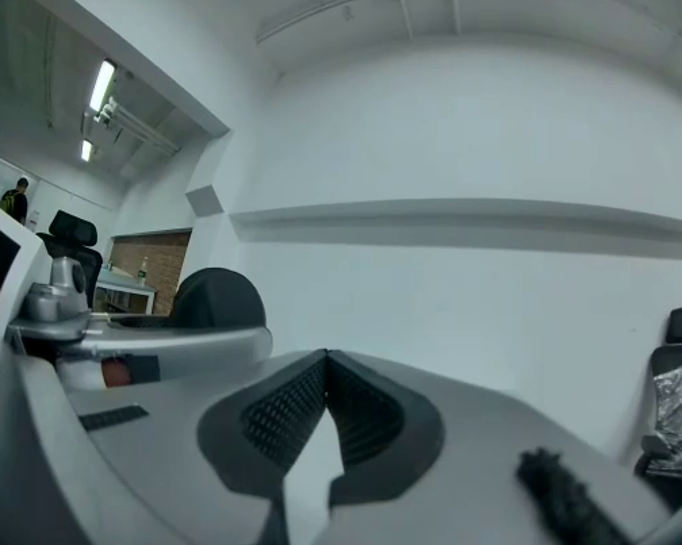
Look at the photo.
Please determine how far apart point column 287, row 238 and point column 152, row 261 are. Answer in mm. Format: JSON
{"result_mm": 2263}
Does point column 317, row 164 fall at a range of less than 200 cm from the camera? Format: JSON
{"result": true}
